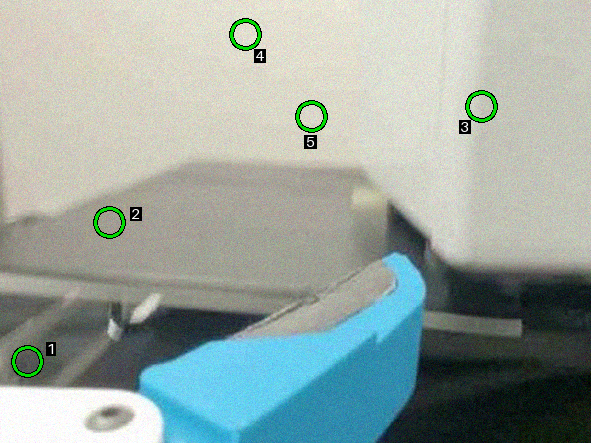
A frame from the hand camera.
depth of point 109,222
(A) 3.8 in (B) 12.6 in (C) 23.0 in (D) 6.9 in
C
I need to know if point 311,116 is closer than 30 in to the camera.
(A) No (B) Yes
A
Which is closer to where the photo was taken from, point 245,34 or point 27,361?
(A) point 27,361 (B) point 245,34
A
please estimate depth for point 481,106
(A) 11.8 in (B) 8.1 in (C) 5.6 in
A
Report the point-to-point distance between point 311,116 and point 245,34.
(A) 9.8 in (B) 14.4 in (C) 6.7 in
C
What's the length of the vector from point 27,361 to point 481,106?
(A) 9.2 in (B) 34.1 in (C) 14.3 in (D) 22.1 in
D
